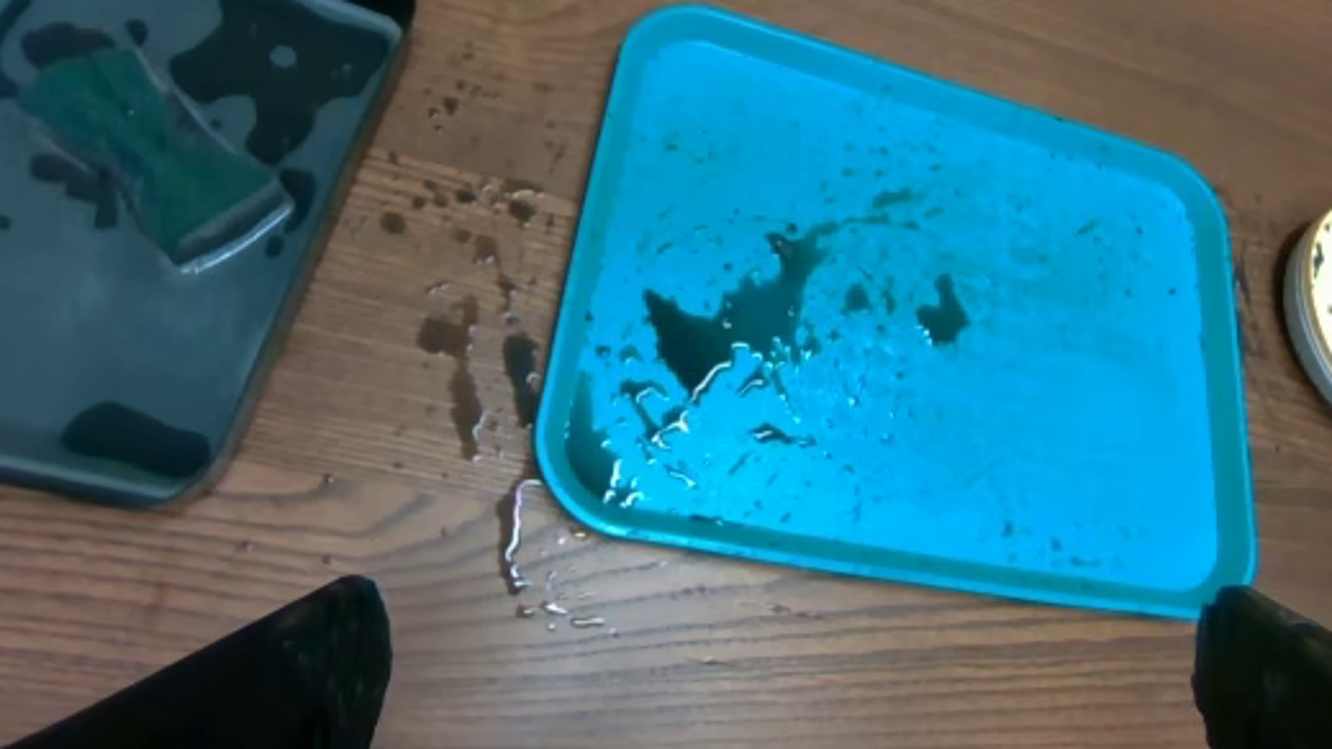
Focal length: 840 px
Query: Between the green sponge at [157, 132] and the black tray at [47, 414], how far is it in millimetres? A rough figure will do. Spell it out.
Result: one hundred thirty millimetres
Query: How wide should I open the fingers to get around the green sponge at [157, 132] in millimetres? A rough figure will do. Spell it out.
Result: forty-seven millimetres
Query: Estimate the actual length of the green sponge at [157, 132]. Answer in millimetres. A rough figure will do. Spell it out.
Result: one hundred fourteen millimetres
